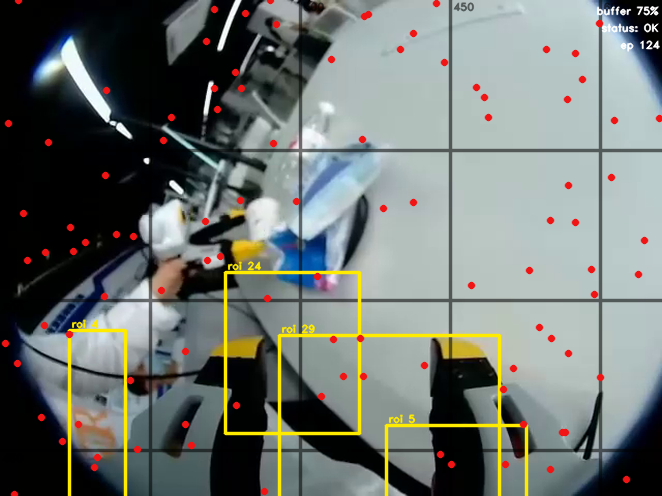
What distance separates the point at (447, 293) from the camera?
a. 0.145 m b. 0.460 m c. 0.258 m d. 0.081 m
a
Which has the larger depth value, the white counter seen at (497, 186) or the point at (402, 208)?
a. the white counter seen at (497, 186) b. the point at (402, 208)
b
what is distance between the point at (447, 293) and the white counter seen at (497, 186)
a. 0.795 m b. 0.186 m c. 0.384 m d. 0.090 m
d
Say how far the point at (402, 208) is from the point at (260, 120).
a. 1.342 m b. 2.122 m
b
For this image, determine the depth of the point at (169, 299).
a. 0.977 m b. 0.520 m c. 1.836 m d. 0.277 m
d
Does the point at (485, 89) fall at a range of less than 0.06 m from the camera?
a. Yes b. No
b
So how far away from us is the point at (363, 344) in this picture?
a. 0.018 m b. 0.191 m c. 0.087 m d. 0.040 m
b
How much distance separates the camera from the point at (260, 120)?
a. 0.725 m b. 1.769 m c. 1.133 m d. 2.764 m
b
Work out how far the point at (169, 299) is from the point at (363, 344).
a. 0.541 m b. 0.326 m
b
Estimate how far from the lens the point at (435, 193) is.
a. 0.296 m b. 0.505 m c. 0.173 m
c
